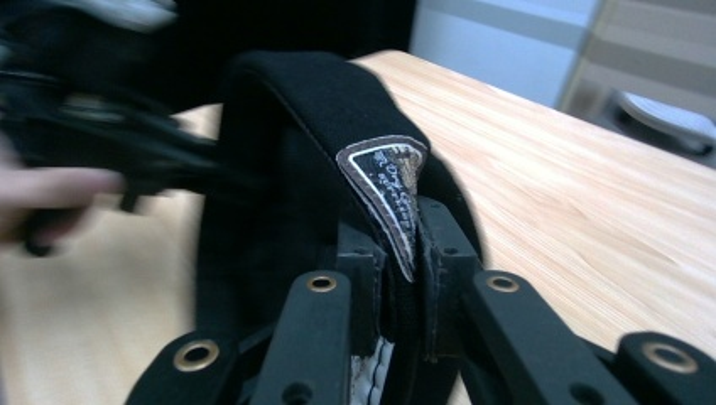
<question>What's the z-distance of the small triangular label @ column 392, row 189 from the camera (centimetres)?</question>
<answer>9.1</answer>
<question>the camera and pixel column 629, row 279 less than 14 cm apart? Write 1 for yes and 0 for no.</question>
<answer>0</answer>
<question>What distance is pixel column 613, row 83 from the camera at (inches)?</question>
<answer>47.8</answer>
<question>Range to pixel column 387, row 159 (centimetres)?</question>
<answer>9.5</answer>
